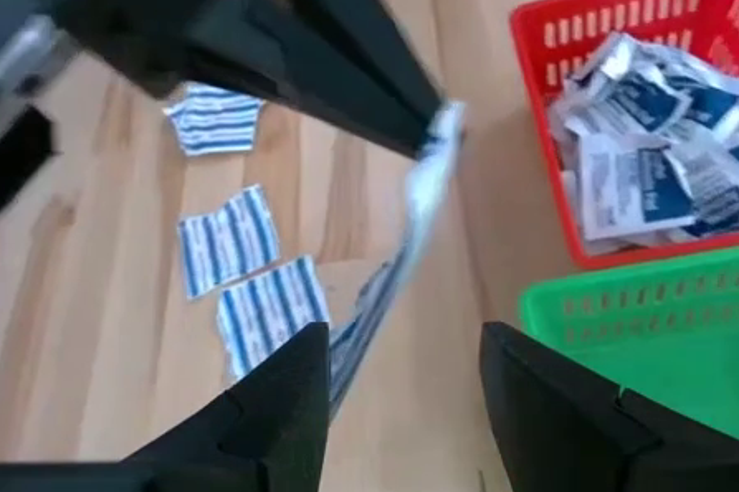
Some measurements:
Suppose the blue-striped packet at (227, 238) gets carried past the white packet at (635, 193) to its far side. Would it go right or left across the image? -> Right.
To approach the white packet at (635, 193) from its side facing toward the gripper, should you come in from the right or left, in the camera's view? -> Left.
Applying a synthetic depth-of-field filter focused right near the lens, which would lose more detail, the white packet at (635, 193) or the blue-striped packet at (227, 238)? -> The blue-striped packet.
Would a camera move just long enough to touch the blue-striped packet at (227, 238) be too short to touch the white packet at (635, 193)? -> No.
